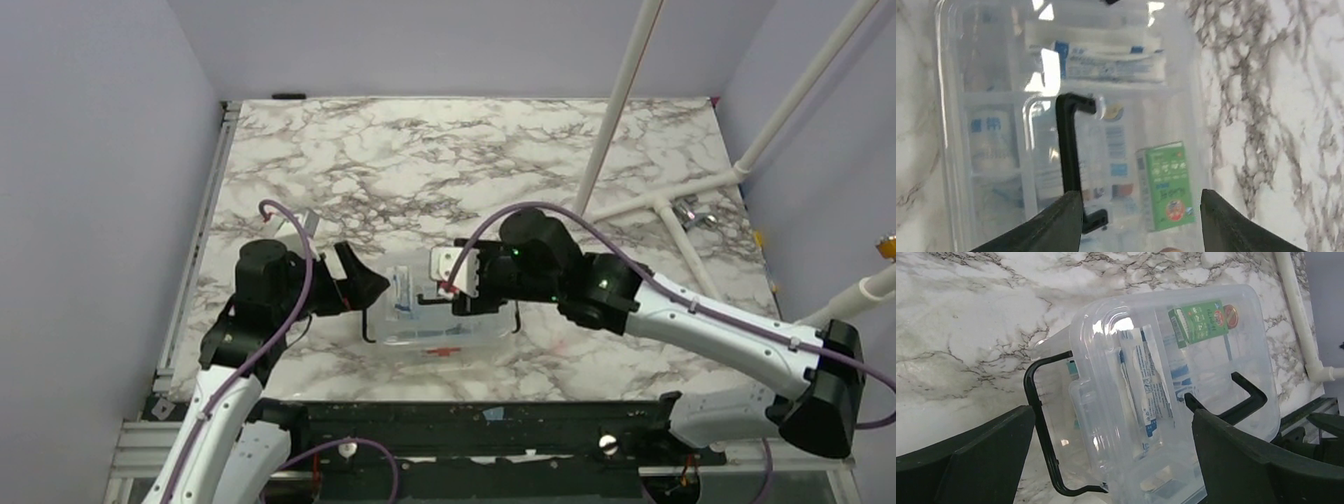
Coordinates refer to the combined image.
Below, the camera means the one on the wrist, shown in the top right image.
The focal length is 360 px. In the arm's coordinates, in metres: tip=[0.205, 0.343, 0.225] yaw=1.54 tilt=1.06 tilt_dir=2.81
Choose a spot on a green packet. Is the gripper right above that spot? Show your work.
Green packet: at (1164, 187)
Going straight down, the gripper lands at: (1043, 196)
Gap right in the image: about 0.059 m
Gap up in the image: about 0.005 m
Image right, in the arm's axes = (cos(yaw), sin(yaw)) = (cos(1.54), sin(1.54)) = (0.031, 1.000)
Image up, in the arm's axes = (-sin(yaw), cos(yaw)) = (-1.000, 0.031)
Move = gap right * image right + gap up * image up = 0.059 * (0.031, 1.000) + 0.005 * (-1.000, 0.031) = (-0.003, 0.059) m
New position = tip + move = (0.205, 0.343) + (-0.003, 0.059) = (0.202, 0.402) m
Length of the move = sqrt((-0.003)^2 + 0.059^2) = 0.059 m
Lined up (within 0.02 m)? 0.059 >= 0.02, so no
